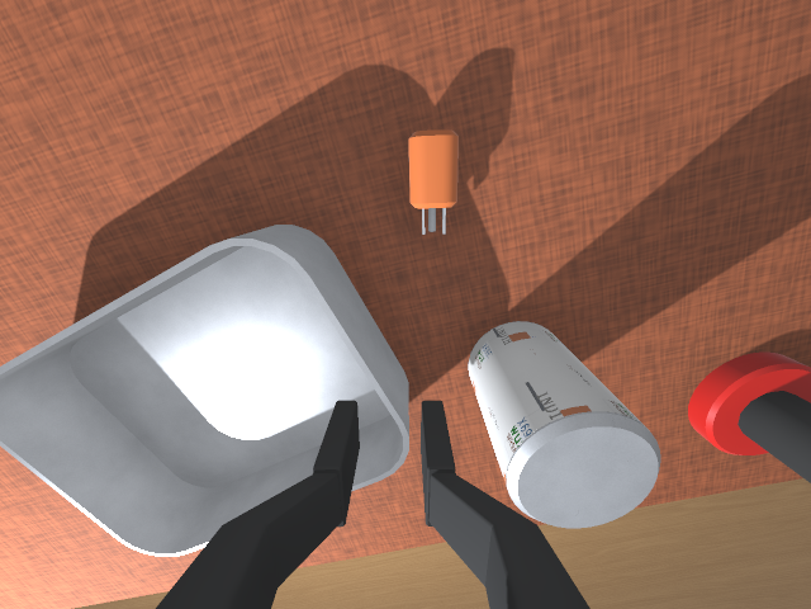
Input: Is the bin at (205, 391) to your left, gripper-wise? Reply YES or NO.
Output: YES
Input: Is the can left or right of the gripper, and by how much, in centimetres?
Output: To line the gripper up with the can, it needs to move 7.4 centimeters to the right.
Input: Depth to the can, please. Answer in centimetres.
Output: The camera sees the can at a depth of 14.0 centimeters.
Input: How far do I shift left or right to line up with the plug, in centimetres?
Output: The off-center distance of the plug from the gripper centerline is 2.1 centimeters to the right.
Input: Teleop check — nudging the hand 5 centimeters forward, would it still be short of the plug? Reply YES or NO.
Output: YES
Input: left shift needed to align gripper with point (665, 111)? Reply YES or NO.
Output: NO
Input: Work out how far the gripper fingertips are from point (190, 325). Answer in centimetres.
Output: Point (190, 325) sits 21.1 centimeters from the gripper's fingertips.
